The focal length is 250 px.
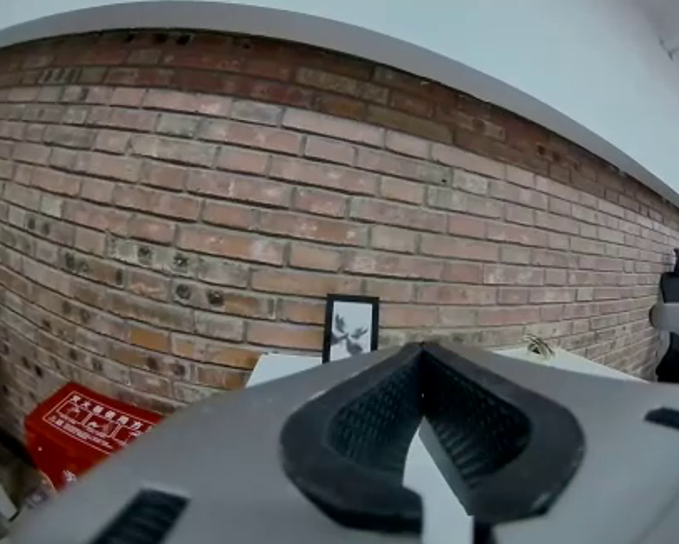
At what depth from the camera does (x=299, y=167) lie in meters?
0.518

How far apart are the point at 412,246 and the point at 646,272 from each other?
1.252 m

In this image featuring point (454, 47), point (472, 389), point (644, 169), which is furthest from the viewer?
point (644, 169)

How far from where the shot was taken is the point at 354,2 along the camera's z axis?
334 millimetres

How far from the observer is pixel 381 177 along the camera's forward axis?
0.530 meters

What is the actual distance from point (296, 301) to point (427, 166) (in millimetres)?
428

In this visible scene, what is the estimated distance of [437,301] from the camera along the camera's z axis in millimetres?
575

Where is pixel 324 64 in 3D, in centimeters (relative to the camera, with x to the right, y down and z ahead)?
(-6.7, -48.1, 48.2)

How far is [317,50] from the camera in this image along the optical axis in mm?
474

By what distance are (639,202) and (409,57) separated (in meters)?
1.251

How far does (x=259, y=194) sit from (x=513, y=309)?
2.302 feet

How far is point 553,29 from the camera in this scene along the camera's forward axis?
1.125 ft

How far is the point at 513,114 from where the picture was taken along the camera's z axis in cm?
51.6

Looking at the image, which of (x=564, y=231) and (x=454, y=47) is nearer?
(x=454, y=47)

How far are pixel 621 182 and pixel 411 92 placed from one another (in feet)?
3.285

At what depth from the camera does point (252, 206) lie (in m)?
0.526

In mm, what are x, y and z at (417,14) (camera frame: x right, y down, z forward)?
(128, -542, 340)

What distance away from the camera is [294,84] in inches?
19.24

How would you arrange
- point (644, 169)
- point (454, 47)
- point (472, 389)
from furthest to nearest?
point (644, 169), point (454, 47), point (472, 389)

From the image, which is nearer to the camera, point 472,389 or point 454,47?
point 472,389

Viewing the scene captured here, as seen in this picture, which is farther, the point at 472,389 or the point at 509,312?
the point at 509,312

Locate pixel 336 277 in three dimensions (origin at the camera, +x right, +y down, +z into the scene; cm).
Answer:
(-0.7, 1.3, 55.3)

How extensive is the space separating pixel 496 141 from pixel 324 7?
54.4 centimetres
